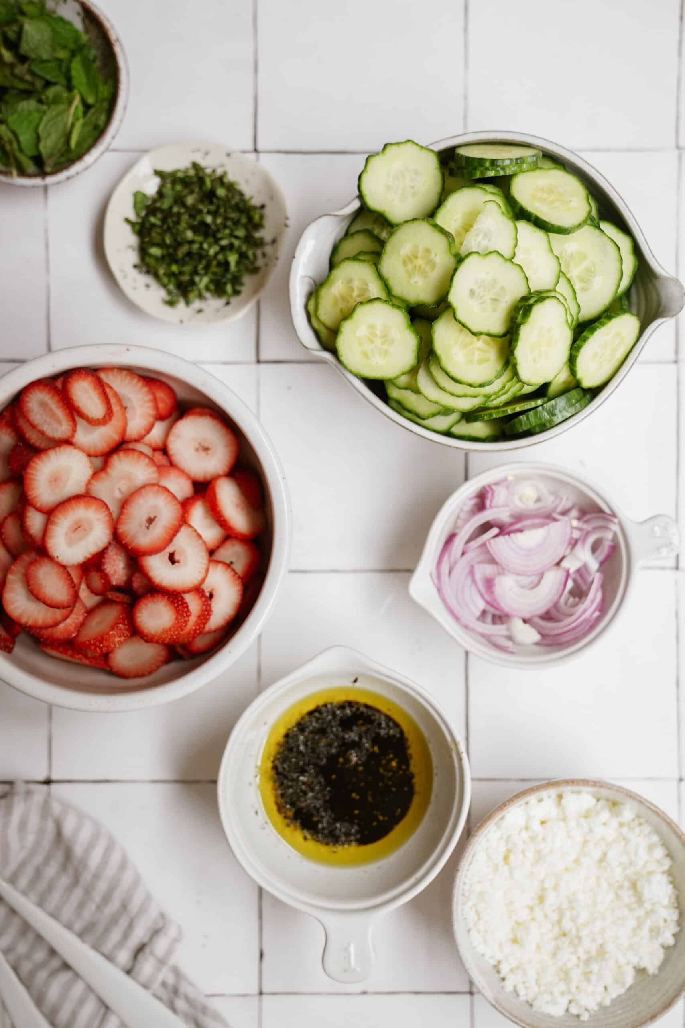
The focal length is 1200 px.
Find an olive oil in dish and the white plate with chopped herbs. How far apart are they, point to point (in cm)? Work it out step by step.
Olive oil in dish: pixel (345, 776), depth ≈ 58.6 cm
White plate with chopped herbs: pixel (194, 233), depth ≈ 56.8 cm
Difference across the image ≈ 27.1 cm
Depth difference = 58.6 − 56.8 = 1.8 cm
Straight-line distance = √(difference across the image² + depth difference²) = √(27.1² + 1.8²) = 27.2 cm
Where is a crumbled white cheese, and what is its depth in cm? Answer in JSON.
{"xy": [571, 900], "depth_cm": 57.5}
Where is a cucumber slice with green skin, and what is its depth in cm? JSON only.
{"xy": [590, 268], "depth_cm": 52.0}
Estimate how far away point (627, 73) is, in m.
0.59
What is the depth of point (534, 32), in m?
0.59
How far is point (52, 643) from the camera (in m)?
0.53
